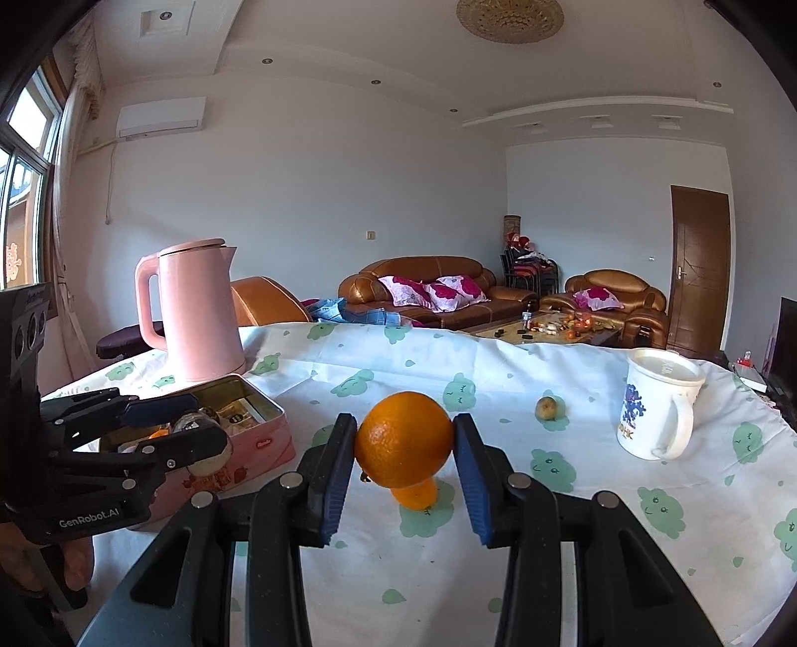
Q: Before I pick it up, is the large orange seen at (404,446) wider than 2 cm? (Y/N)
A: Y.
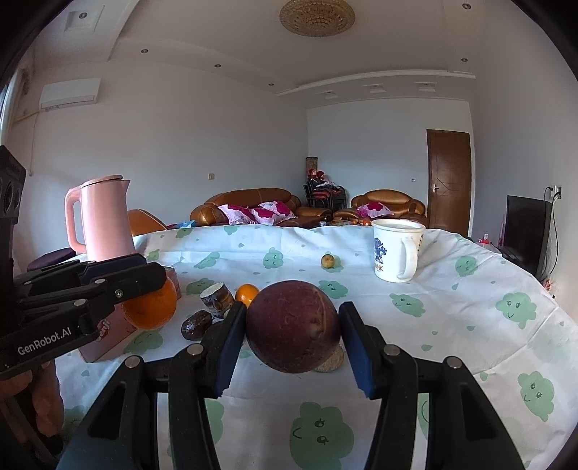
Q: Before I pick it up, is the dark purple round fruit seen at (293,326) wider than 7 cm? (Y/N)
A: N.
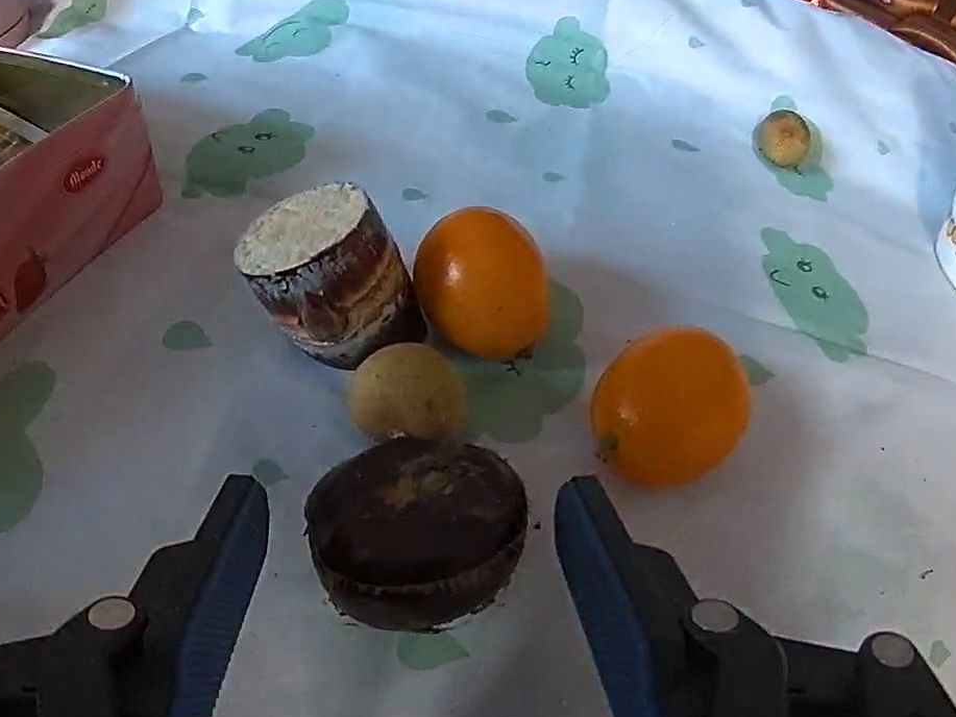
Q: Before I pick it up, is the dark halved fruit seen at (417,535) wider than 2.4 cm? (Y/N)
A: Y.
